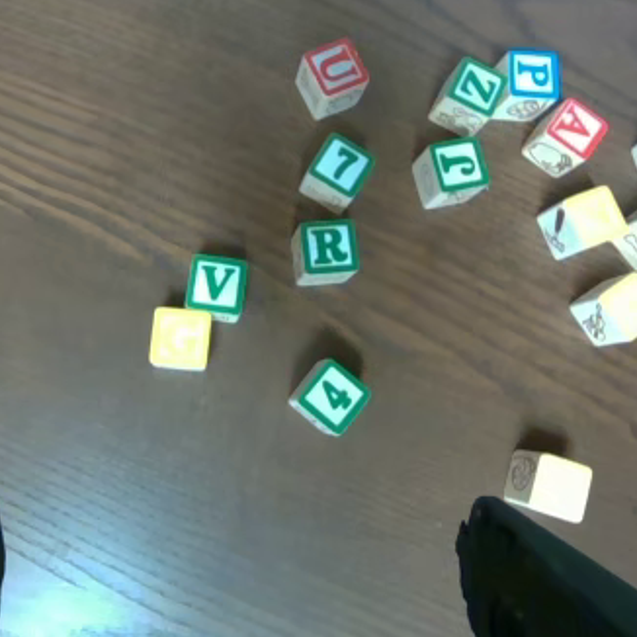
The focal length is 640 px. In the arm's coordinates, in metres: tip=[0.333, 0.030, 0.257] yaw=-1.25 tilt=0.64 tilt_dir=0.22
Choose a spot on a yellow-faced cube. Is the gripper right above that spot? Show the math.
Yellow-faced cube: pixel (180, 325)
Going straight down, the gripper lands at: (187, 454)
Gap right in the image ≈ -0.007 m
Gap up in the image ≈ 0.069 m
Image right, in the arm's axes = (cos(yaw), sin(yaw)) = (cos(-1.25), sin(-1.25)) = (0.315, -0.949)
Image up, in the arm's axes = (-sin(yaw), cos(yaw)) = (0.949, 0.315)
Move = gap right × image right + gap up × image up = -0.007 × (0.315, -0.949) + 0.069 × (0.949, 0.315) = (0.063, 0.028) m
New position = tip + move = (0.333, 0.030) + (0.063, 0.028) = (0.396, 0.058) m
Distance to move = √(0.063² + 0.028²) = 0.069 m
Lined up (within 0.02 m)? 0.069 ≥ 0.02, so no
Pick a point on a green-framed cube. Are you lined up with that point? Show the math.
Green-framed cube: pixel (219, 272)
Going straight down, the gripper lands at: (187, 454)
Gap right in the image ≈ 0.014 m
Gap up in the image ≈ 0.098 m
Image right, in the arm's axes = (cos(yaw), sin(yaw)) = (cos(-1.25), sin(-1.25)) = (0.315, -0.949)
Image up, in the arm's axes = (-sin(yaw), cos(yaw)) = (0.949, 0.315)
Move = gap right × image right + gap up × image up = 0.014 × (0.315, -0.949) + 0.098 × (0.949, 0.315) = (0.097, 0.018) m
New position = tip + move = (0.333, 0.030) + (0.097, 0.018) = (0.430, 0.048) m
Distance to move = √(0.097² + 0.018²) = 0.099 m
Lined up (within 0.02 m)? 0.099 ≥ 0.02, so no
